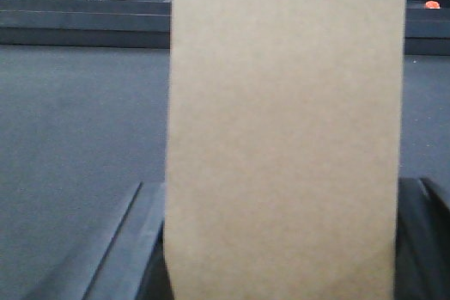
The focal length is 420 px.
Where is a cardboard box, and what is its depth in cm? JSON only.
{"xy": [288, 71], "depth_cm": 9.0}
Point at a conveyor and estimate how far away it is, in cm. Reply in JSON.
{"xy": [78, 123], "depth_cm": 66.8}
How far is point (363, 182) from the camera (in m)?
0.090
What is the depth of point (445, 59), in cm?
94.6
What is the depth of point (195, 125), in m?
0.091
